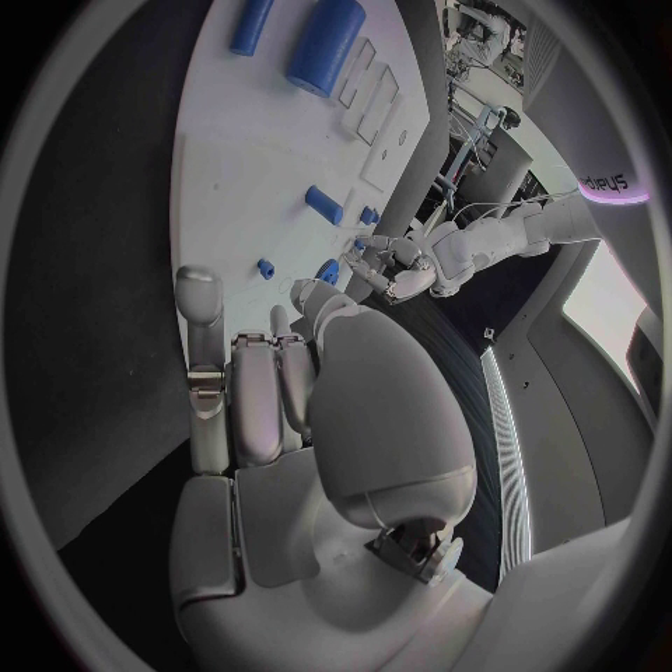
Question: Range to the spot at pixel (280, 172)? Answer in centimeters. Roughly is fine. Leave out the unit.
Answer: 13

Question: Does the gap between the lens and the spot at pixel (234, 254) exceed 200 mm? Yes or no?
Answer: No

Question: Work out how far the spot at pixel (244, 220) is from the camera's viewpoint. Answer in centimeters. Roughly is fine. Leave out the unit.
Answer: 13

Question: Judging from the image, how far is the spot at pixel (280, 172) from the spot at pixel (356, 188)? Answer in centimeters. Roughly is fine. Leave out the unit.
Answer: 14

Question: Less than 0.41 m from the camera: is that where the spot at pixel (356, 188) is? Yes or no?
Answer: Yes

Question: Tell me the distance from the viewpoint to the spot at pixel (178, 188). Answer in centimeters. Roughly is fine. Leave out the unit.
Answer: 8

